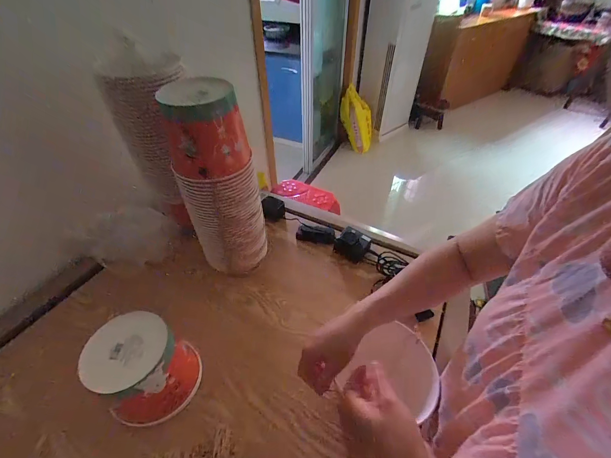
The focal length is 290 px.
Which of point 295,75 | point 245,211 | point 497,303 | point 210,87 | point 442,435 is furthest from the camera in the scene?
point 295,75

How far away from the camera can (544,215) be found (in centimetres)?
28.4

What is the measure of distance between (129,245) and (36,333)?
25.8 cm

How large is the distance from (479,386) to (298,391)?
0.336 metres

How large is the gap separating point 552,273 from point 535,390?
0.104 meters

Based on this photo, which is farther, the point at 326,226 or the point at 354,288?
the point at 326,226

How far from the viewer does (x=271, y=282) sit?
2.355 ft

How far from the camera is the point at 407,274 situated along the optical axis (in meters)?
0.441

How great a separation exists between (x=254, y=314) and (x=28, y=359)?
47.6 centimetres

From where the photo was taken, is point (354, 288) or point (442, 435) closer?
point (442, 435)

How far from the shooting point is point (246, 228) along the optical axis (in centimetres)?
66.5

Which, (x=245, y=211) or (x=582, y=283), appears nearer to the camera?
(x=582, y=283)

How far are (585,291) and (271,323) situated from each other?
1.728ft

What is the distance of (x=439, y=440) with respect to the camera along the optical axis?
0.366 metres

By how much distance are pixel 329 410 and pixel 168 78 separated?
669 millimetres

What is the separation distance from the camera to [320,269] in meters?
0.734

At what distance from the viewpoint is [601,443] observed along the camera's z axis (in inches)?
7.41

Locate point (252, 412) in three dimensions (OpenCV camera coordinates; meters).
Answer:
(-0.095, 0.329, 0.518)

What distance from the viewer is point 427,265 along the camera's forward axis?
0.434 metres

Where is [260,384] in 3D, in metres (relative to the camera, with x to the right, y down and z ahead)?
(-0.088, 0.301, 0.557)

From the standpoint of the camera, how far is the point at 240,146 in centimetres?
53.2

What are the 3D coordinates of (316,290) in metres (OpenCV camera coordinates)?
(0.026, 0.149, 0.698)

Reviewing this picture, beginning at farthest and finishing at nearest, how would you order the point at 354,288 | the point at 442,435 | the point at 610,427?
the point at 354,288 → the point at 442,435 → the point at 610,427
